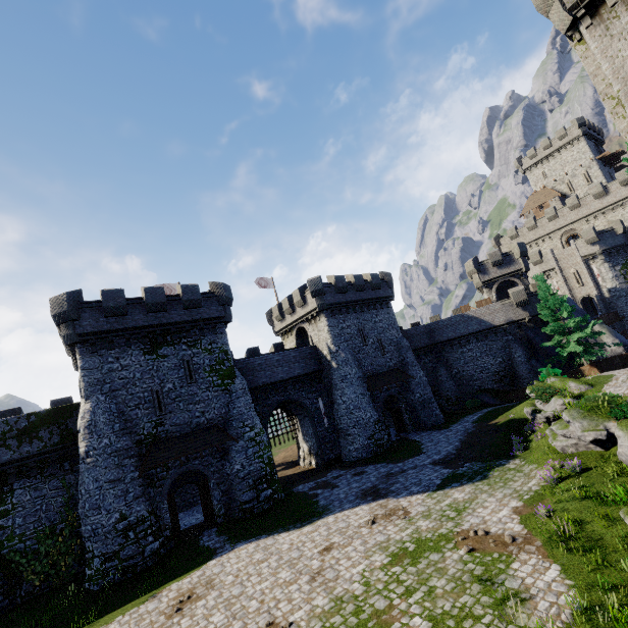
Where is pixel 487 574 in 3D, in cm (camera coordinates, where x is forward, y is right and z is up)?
(1012, 539, -808)

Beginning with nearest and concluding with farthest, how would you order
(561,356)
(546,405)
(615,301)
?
(546,405) → (561,356) → (615,301)

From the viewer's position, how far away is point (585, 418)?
15.1 m

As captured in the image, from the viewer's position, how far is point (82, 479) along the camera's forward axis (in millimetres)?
18925

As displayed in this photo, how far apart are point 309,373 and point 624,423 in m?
23.2

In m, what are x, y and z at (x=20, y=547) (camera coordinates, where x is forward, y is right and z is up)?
(18.87, -17.10, -13.66)

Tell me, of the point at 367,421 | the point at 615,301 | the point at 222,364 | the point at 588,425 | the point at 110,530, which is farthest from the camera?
the point at 615,301

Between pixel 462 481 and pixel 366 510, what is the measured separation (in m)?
5.27

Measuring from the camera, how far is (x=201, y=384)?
24.0 metres

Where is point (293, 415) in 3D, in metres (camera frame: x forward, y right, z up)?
(34.20, -2.21, -10.66)

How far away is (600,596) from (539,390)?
15328mm

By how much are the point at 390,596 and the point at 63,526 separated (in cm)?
2085

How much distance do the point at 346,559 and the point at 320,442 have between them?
18.1 m

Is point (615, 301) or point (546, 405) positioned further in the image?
point (615, 301)

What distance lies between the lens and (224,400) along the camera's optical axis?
80.4 feet

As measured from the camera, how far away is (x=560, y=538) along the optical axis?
1051cm

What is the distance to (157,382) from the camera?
22.5 meters

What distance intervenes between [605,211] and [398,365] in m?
40.2

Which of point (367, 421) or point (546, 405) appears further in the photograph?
point (367, 421)

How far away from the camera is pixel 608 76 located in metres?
19.3

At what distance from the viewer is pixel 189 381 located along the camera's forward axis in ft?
77.1

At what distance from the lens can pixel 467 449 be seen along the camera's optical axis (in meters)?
23.2

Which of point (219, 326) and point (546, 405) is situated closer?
point (546, 405)
